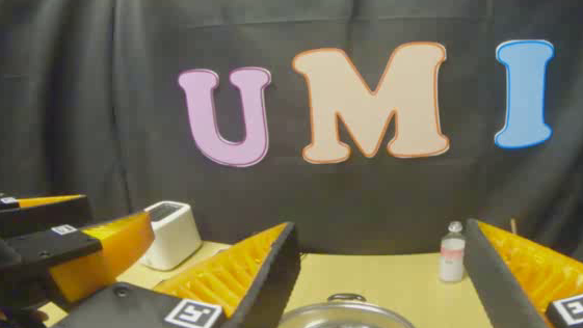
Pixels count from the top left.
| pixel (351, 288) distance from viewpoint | 77.4 centimetres |
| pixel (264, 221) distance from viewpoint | 95.6 centimetres |
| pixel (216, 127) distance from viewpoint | 90.4 centimetres |
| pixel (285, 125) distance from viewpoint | 83.6 centimetres |
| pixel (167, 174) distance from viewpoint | 101.0 centimetres |
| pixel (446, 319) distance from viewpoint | 58.3 centimetres |
